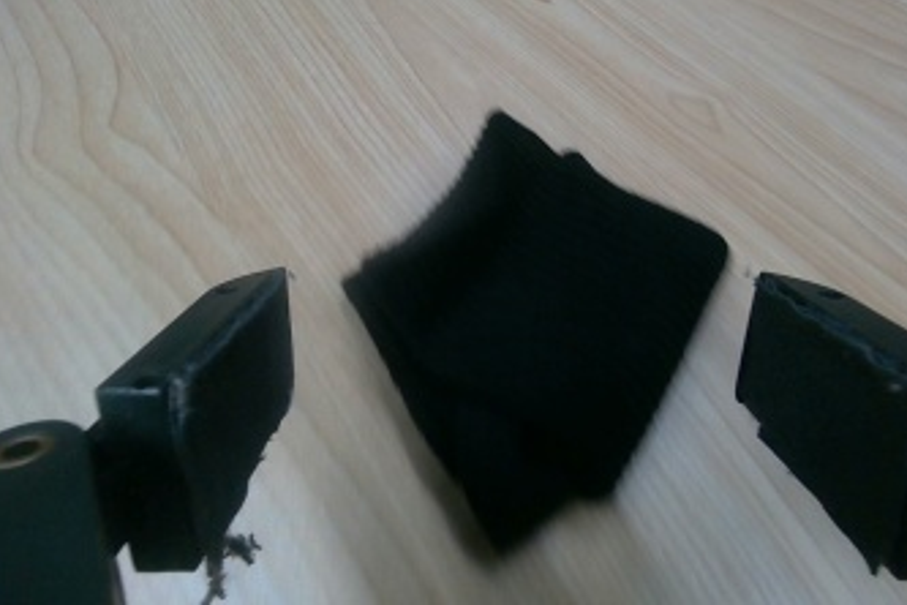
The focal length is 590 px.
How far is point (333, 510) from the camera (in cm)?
13.8
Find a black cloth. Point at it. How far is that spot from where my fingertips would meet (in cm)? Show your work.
Where the fingertips would meet: at (503, 312), depth ≈ 11.2 cm
Black cloth: at (532, 301), depth ≈ 15.8 cm
Ahead = object depth - fingertip depth = 15.8 - 11.2 = 4.6 cm
Right of the fingertips ≈ 1.1 cm
Down from the fingertips ≈ 0.0 cm
Distance = √(ahead² + right² + down²) = √(4.6² + 1.1² + 0.0²) = 4.7 cm
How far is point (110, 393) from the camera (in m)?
0.06
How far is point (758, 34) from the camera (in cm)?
21.8
